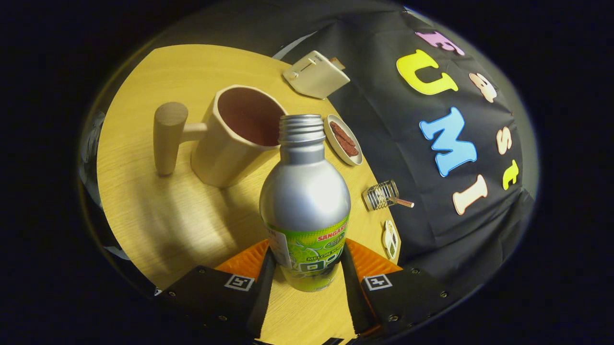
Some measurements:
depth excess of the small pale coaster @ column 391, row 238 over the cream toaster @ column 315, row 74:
4.2 inches
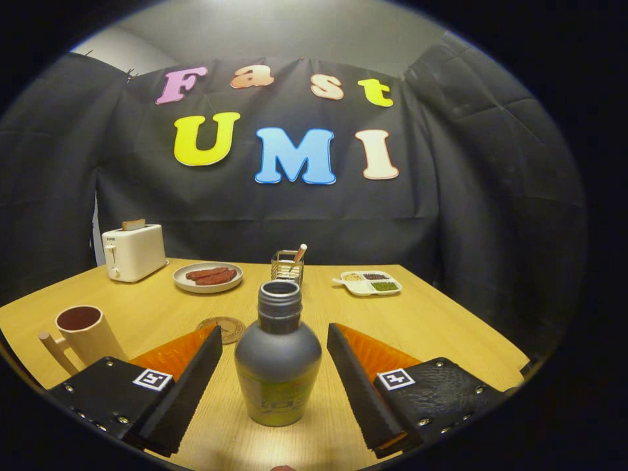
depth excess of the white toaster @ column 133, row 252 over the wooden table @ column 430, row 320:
4.3 inches
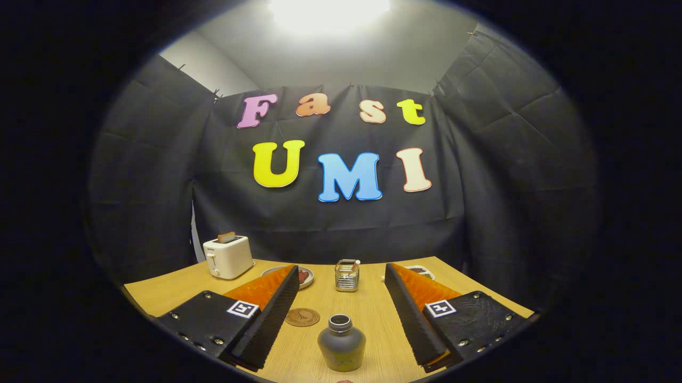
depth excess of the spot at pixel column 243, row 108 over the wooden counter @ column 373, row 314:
25.9 inches
